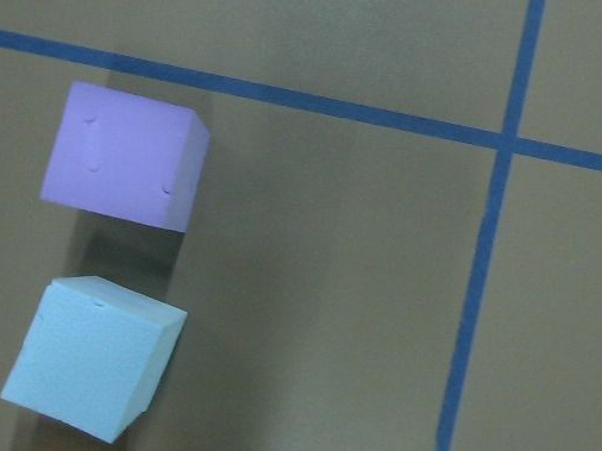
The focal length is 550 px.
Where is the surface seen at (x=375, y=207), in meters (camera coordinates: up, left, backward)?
(0.011, -0.045, -0.332)

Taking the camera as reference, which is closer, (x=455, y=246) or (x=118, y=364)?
(x=118, y=364)

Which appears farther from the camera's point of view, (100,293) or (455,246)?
(455,246)

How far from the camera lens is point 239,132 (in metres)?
0.332

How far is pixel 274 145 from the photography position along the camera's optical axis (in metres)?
0.333

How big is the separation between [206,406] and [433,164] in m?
0.199

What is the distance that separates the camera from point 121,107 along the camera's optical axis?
0.269 meters

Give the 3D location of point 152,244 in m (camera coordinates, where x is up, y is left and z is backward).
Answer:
(-0.011, 0.088, -0.328)

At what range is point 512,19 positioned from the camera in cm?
34.0

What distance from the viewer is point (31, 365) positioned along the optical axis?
10.27 inches

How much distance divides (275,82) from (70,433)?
242 millimetres

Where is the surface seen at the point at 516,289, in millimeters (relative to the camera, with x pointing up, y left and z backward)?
(-39, -131, -333)

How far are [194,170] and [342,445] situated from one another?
0.601ft

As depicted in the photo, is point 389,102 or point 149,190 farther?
point 389,102

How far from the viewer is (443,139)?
0.335 metres

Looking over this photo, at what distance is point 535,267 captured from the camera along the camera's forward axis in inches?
13.13

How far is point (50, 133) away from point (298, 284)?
17.4 centimetres

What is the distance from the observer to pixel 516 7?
0.340m

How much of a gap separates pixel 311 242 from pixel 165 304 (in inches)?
3.70

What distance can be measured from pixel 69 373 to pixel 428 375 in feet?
0.655

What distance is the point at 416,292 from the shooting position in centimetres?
33.1
